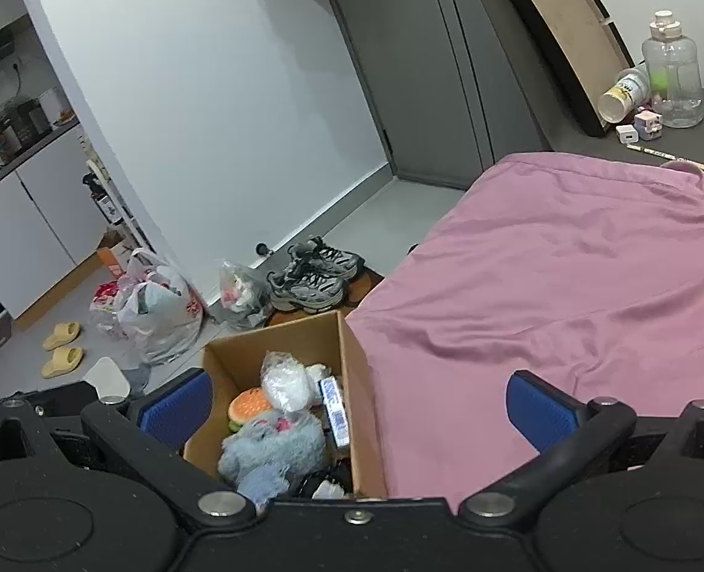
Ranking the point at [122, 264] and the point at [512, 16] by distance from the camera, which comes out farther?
point at [122, 264]
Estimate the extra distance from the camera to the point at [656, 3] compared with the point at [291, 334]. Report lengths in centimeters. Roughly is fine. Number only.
27
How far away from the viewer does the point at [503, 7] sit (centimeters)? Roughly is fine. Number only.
69
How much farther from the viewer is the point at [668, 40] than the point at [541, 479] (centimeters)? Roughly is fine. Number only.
55
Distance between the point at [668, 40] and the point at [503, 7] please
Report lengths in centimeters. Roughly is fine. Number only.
33
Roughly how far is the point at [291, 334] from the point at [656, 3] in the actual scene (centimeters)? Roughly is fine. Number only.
107
